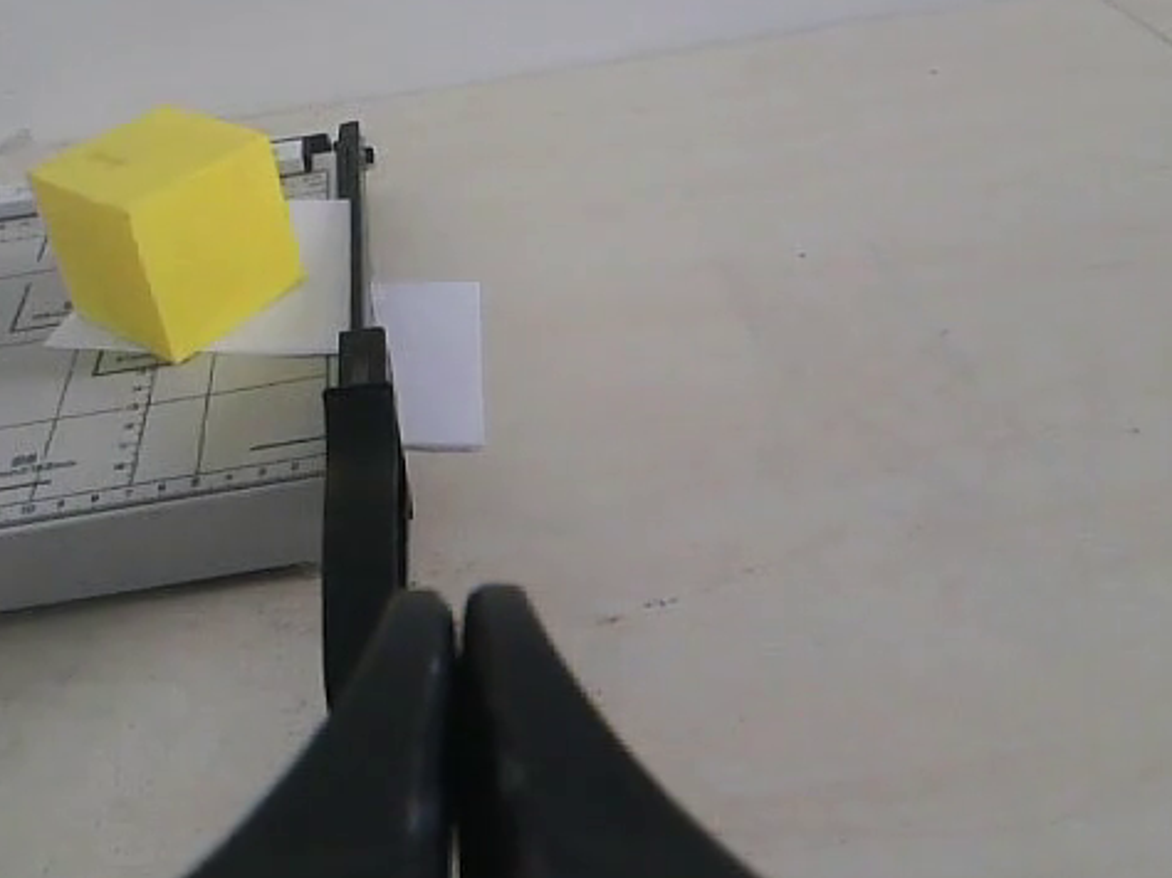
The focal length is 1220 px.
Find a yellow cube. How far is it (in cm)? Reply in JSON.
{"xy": [166, 216], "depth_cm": 39.1}
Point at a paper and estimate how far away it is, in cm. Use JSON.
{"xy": [305, 325], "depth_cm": 42.2}
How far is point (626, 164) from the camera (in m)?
0.562
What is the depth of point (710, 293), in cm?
46.9
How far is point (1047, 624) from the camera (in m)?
0.325
